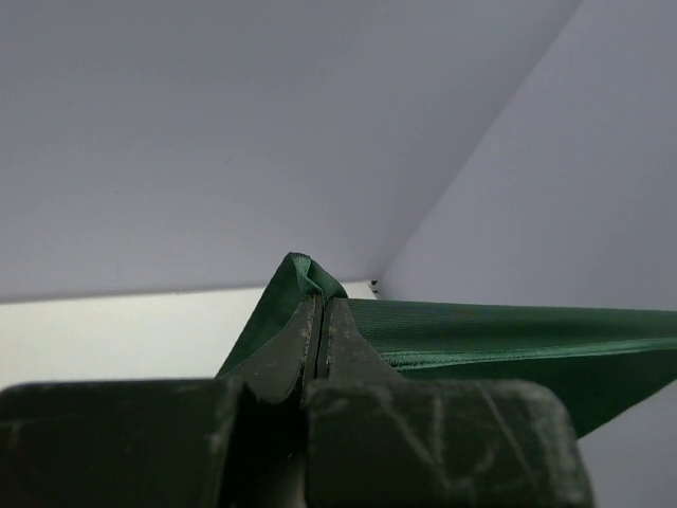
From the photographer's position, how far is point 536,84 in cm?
81.5

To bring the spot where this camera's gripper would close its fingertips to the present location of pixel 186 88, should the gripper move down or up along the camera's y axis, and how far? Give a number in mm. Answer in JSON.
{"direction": "up", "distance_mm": 243}

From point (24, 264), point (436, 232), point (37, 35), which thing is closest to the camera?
point (37, 35)

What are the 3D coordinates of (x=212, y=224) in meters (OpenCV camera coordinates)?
(-0.234, -0.063, 0.749)

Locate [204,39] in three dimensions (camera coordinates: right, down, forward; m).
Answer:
(-0.169, -0.272, 0.507)

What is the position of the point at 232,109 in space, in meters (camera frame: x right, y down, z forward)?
(-0.158, -0.218, 0.597)

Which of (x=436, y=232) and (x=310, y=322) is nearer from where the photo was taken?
(x=310, y=322)

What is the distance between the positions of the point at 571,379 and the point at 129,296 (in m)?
0.78

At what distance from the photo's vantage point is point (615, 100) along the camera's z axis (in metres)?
0.70

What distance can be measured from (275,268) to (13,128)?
0.53 meters

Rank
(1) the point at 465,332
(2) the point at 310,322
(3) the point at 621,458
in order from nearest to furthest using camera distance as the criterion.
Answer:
1. (2) the point at 310,322
2. (1) the point at 465,332
3. (3) the point at 621,458

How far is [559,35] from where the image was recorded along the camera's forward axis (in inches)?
30.75

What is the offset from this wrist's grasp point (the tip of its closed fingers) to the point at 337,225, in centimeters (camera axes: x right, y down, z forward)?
(-0.2, -9.1, 76.8)

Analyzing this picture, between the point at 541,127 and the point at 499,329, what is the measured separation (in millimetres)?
776

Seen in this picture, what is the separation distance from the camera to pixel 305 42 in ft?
1.86

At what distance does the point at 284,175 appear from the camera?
738 millimetres

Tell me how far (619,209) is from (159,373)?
0.84 meters

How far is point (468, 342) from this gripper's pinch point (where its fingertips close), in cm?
6.2

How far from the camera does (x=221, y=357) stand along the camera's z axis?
776mm

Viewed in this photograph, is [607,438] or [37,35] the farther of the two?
[607,438]

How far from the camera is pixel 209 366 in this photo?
753 mm

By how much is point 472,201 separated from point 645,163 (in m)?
0.34

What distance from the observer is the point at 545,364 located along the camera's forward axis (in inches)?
6.79

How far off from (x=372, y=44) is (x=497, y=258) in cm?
51.3

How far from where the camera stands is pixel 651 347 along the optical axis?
17.2 centimetres

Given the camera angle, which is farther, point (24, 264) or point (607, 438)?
point (607, 438)

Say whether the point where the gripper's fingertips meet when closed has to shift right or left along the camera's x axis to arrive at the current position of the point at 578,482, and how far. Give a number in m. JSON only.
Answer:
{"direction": "right", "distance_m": 0.023}
